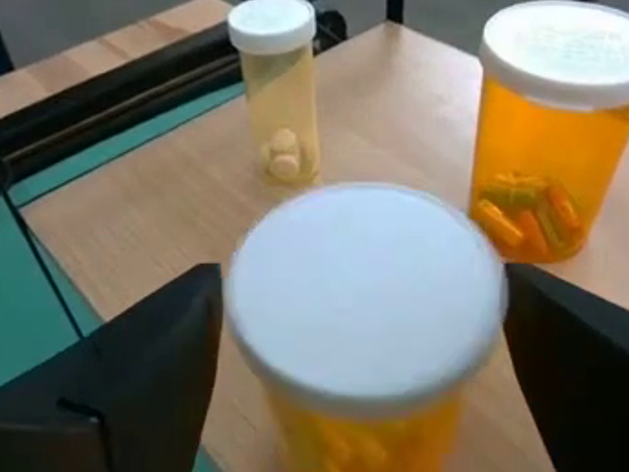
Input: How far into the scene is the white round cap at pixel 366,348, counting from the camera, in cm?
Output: about 8.5 cm
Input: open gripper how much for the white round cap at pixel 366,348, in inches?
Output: about 1.7 in
